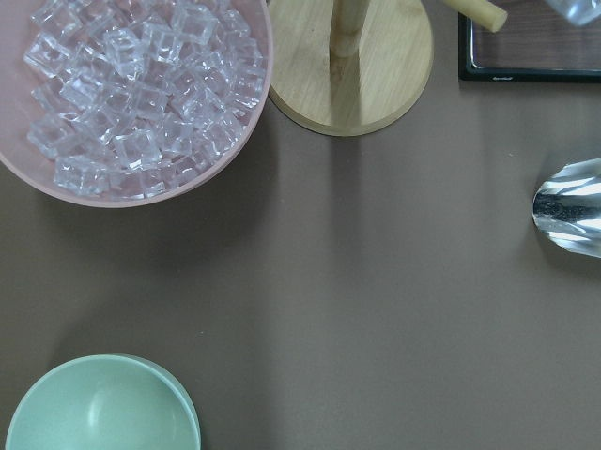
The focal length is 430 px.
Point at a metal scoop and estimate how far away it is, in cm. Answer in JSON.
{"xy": [569, 218], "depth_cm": 35.2}
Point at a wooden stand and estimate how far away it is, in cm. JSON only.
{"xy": [349, 89], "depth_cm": 36.3}
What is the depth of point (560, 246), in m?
0.366
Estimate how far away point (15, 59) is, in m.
0.313
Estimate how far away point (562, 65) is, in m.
0.368
